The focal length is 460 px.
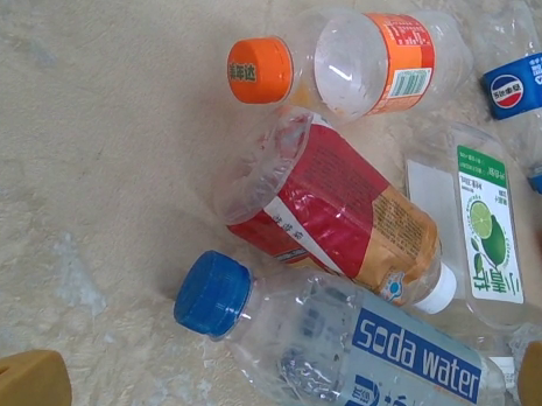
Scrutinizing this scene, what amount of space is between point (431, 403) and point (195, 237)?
0.418ft

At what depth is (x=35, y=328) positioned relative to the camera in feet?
0.566

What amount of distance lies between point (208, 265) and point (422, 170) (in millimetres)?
171

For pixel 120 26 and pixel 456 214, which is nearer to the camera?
pixel 120 26

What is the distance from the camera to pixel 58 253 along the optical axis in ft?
0.599

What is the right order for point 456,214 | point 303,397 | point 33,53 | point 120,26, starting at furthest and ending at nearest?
point 456,214 > point 120,26 > point 33,53 > point 303,397

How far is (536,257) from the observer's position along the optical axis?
36.7 cm

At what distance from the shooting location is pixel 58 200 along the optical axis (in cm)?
18.7

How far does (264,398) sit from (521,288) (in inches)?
6.81

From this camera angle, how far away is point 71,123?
19.8 cm

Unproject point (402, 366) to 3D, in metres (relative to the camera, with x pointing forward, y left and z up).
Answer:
(0.190, -0.056, -0.069)

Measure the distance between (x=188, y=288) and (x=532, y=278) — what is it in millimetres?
299

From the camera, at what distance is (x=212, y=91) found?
24.0 cm

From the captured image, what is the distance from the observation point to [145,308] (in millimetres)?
195

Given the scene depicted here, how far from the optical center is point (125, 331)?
0.618ft

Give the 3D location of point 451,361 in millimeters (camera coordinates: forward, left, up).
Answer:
(204, -82, -72)

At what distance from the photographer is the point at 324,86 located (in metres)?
0.221

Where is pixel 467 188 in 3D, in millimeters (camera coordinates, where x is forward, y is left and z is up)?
(268, -118, 9)

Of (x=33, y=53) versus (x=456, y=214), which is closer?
(x=33, y=53)

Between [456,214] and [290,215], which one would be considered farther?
[456,214]

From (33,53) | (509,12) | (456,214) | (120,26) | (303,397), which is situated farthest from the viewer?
(509,12)

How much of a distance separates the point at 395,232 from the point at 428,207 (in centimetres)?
8.3

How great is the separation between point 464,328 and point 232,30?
0.703 feet
